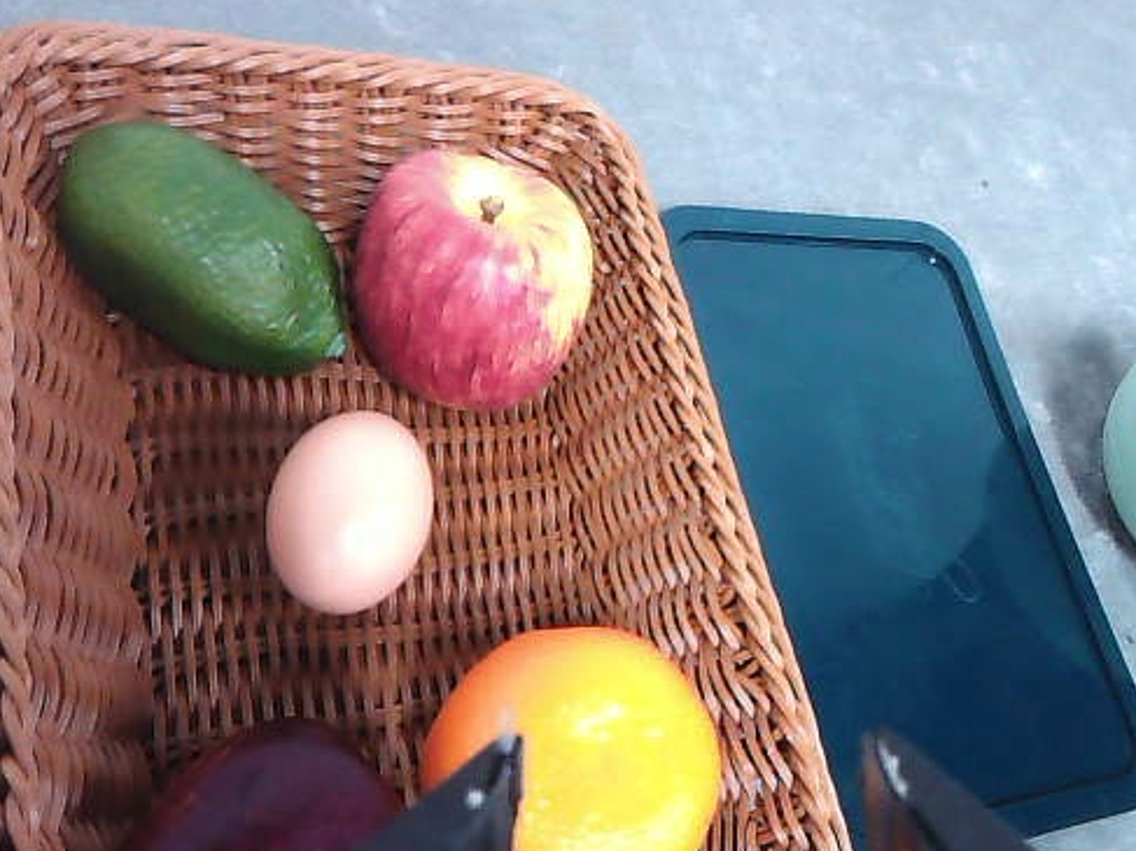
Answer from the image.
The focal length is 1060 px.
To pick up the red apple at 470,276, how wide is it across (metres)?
0.068 m
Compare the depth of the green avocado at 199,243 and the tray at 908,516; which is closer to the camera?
the green avocado
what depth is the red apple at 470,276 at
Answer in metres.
0.300 m
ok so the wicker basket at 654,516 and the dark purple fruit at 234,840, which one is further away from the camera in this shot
the wicker basket
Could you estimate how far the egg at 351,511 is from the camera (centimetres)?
28.5 cm
